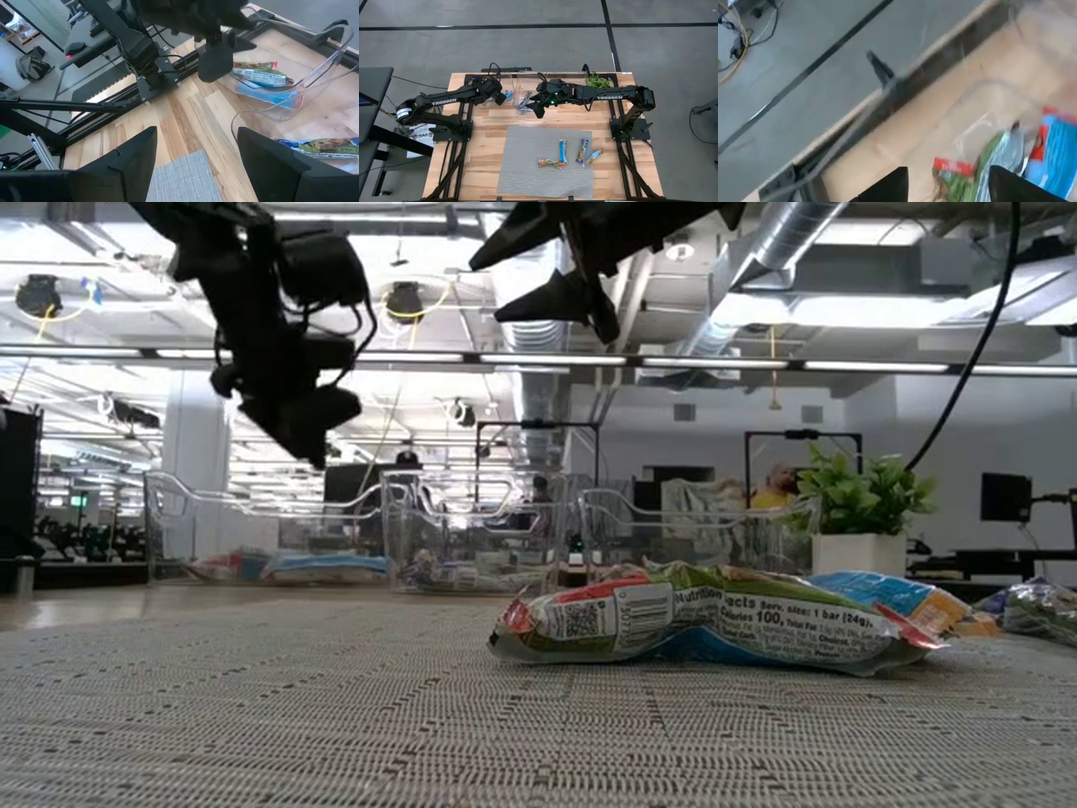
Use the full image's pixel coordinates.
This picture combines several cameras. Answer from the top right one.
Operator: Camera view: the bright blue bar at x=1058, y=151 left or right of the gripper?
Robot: right
